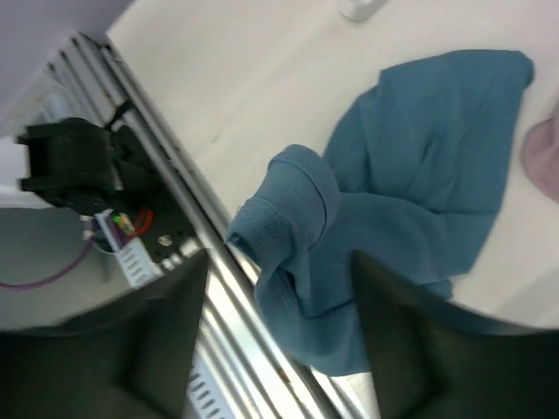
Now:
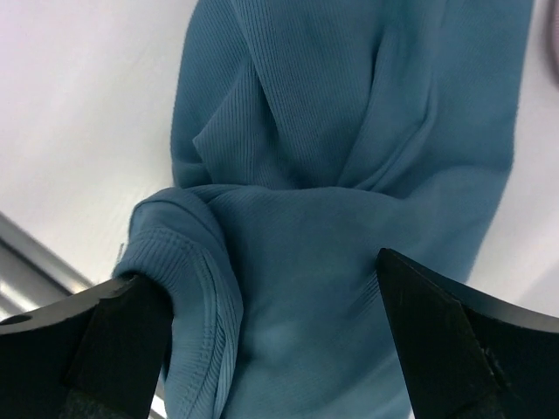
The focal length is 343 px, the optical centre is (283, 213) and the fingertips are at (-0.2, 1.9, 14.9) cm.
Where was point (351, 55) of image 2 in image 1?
[412, 149]
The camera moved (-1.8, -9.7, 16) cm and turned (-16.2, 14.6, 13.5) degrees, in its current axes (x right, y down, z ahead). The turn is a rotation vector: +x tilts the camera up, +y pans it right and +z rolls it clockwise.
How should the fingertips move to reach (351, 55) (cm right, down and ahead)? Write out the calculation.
Same point in image 1: (412, 149)
Lens distortion: small
Without the rotation = (412, 149) rotated by (16.2, -14.6, -13.5) degrees = (297, 27)
Shift in x = 297 - 351 = -54 px
Pixels from centre = 297 - 283 = 14 px
Depth = (focal length · move right - pixels from centre · move ahead) / shift = (343 · (-1.8) - 14 · 16) / (-54) = (-617.4 - 224) / (-54) = -841.4 / (-54) = 15.6 cm
Right of the camera = (x - centre x) · depth / focal length = (351 - 283) · 15.6 / 343 = 3.1 cm
Down from the camera = (y - centre y) · depth / focal length = (55 - 213) · 15.6 / 343 = -7.2 cm
Offset = (right, down, depth) - fingertips = (3.1, -7.2, 15.6) - (-0.2, 1.9, 14.9) = (3.3, -9.1, 0.7) cm
Between the fingers? no
